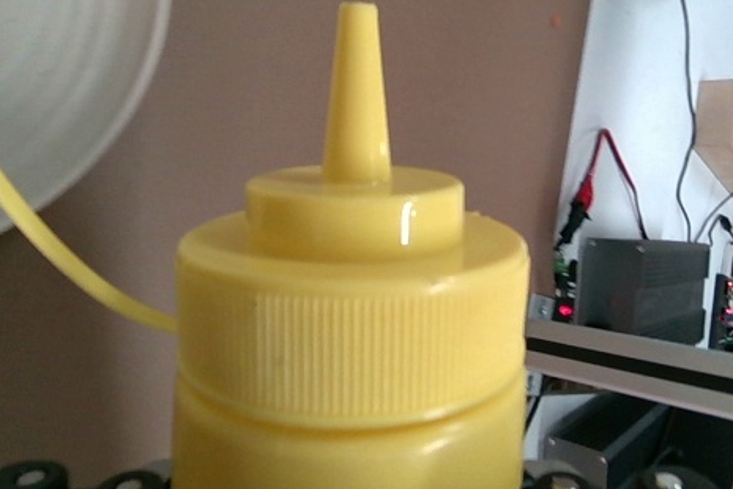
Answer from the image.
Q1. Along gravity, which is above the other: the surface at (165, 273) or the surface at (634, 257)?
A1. It's the surface at (634, 257).

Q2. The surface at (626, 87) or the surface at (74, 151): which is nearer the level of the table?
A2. The surface at (626, 87) is lower.

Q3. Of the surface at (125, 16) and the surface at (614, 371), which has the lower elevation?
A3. It's the surface at (125, 16).

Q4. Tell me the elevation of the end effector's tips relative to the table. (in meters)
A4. The tips are 0.121 meters up.

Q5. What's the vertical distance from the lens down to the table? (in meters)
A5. The camera is at 0.228 meters.

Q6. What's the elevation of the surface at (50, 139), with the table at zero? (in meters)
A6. Its height is 0.017 meters.

